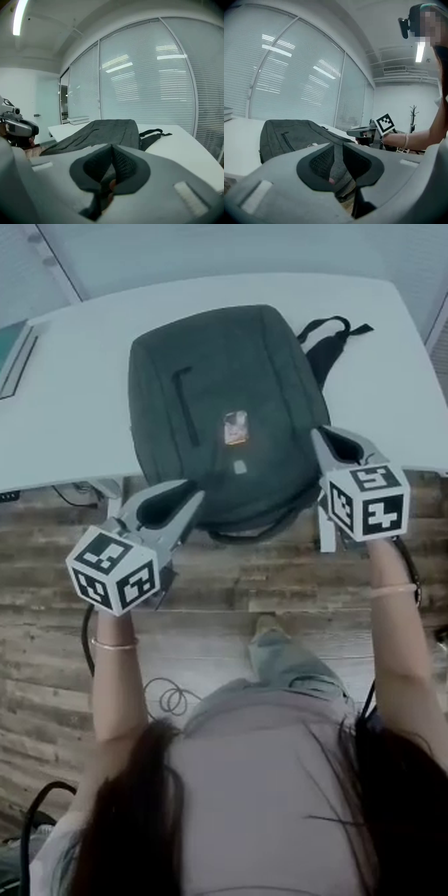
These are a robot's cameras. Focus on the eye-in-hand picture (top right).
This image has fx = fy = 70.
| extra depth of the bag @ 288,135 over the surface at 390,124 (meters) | 0.07 |
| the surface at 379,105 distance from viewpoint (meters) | 2.55 |
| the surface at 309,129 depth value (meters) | 0.39 |
